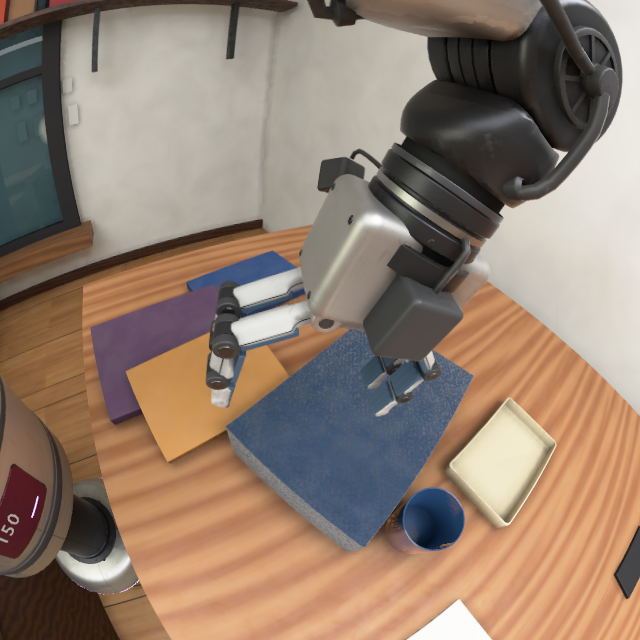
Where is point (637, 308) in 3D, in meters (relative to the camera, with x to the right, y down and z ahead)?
(1.057, -0.038, 0.598)

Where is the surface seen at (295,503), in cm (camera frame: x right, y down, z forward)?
(-3.3, 24.8, 35.3)

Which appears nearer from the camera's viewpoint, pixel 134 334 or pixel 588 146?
pixel 588 146

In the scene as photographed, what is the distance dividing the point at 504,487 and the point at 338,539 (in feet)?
1.054

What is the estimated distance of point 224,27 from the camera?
1.333 m

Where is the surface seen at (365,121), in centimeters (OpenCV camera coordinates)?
(23.7, -103.4, 131.9)

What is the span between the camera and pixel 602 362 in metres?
0.752

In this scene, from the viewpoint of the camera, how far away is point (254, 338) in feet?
0.490

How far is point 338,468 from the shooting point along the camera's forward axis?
1.161 ft

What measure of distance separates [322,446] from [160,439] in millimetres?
257

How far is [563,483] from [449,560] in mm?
318

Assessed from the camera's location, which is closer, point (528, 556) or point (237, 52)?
point (528, 556)

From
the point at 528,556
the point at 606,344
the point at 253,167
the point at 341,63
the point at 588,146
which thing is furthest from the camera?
the point at 253,167

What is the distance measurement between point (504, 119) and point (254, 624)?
516mm

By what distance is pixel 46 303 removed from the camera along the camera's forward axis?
63.19 inches

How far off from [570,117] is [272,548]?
1.638ft

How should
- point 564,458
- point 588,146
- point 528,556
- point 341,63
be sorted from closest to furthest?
1. point 588,146
2. point 528,556
3. point 564,458
4. point 341,63

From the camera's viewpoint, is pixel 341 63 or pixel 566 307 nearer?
pixel 566 307

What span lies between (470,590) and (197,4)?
2888 mm

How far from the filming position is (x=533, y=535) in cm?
33.8

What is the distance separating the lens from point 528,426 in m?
0.508

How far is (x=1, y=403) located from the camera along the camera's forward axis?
0.758 ft

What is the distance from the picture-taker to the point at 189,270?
789 millimetres
